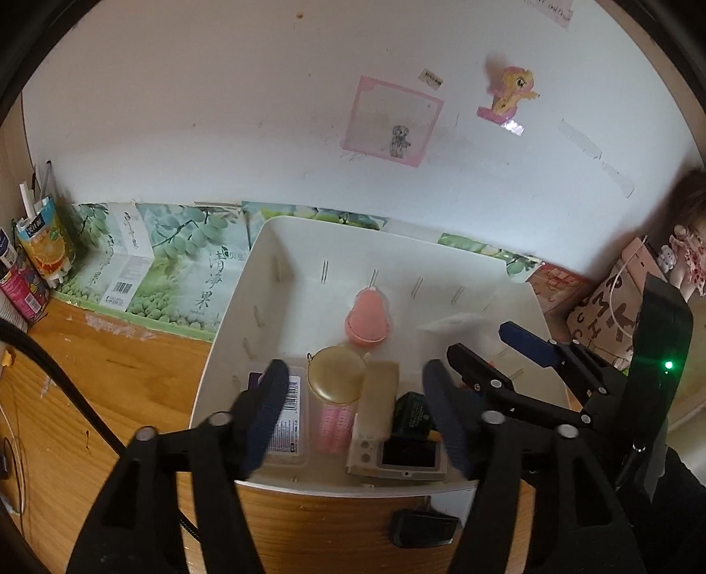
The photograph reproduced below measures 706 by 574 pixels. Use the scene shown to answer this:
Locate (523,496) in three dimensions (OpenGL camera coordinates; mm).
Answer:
(193, -228, -196)

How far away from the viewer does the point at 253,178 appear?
0.773ft

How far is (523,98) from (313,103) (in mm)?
182

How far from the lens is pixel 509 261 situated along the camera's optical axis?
29.6 centimetres

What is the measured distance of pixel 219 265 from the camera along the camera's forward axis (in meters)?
0.319

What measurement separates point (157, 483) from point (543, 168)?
0.348 m

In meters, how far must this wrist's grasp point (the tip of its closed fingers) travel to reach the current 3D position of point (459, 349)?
0.081

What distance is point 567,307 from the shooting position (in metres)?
0.373

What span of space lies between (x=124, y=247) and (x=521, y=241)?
0.548 metres

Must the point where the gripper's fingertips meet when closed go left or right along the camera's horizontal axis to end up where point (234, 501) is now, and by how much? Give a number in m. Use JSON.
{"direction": "left", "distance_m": 0.028}

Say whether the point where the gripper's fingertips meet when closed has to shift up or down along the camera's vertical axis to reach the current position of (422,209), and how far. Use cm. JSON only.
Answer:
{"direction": "up", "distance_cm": 12.2}

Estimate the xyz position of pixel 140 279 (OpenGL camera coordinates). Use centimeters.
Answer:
(-28.9, 2.2, -28.5)

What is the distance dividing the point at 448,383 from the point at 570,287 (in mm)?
400

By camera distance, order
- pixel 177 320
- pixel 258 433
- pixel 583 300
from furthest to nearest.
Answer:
1. pixel 583 300
2. pixel 177 320
3. pixel 258 433

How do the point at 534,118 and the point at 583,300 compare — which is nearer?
the point at 534,118

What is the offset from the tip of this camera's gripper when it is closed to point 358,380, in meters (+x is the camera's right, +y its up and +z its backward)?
(0.004, -0.037, -0.090)

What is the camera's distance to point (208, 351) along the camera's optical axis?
252 millimetres

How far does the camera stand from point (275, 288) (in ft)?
1.014

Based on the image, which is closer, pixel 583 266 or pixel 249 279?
pixel 249 279

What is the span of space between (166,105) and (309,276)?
0.261 metres

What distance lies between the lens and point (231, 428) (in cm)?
7.3

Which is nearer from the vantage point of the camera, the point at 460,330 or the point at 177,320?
the point at 177,320

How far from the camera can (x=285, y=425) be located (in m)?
0.191

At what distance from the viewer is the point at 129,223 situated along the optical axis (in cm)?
26.4

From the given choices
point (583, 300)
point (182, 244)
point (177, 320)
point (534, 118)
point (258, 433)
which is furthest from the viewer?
point (583, 300)

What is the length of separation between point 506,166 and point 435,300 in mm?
194

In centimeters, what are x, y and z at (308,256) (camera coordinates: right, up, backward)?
(-5.2, 4.5, -30.7)
